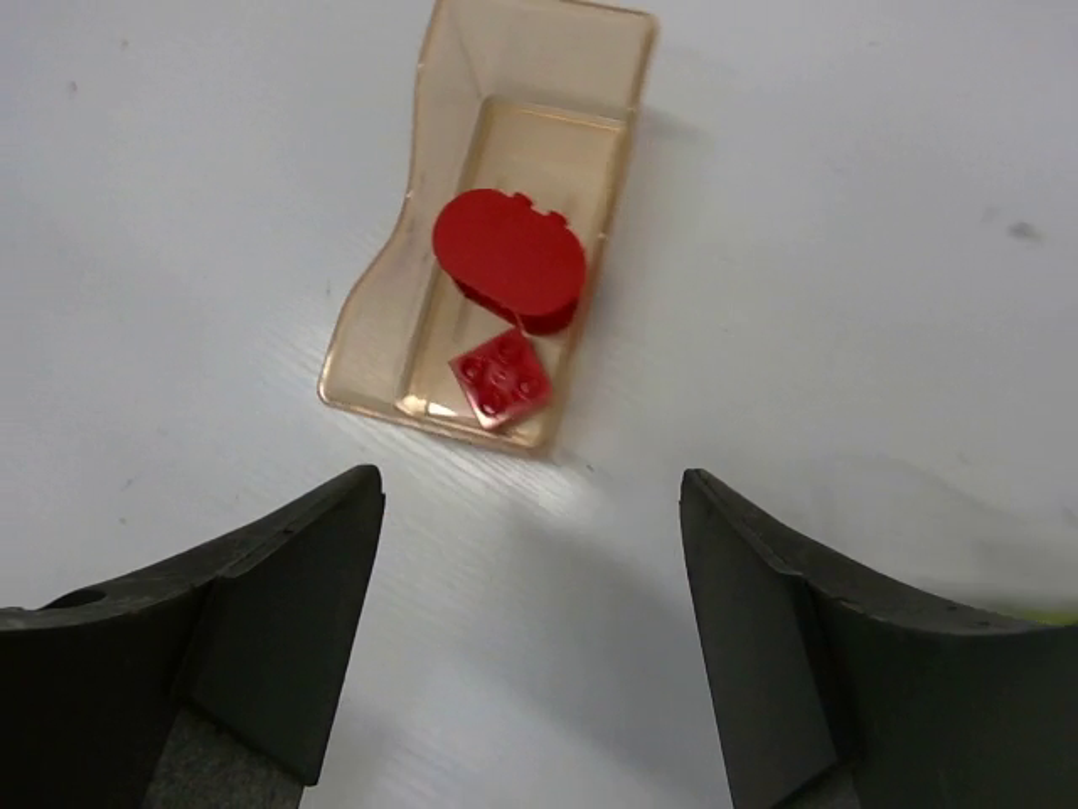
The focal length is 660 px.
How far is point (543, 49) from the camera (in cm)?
26.7
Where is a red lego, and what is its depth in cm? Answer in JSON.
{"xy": [502, 378], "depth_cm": 26.2}
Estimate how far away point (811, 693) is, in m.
0.07
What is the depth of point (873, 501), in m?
0.26
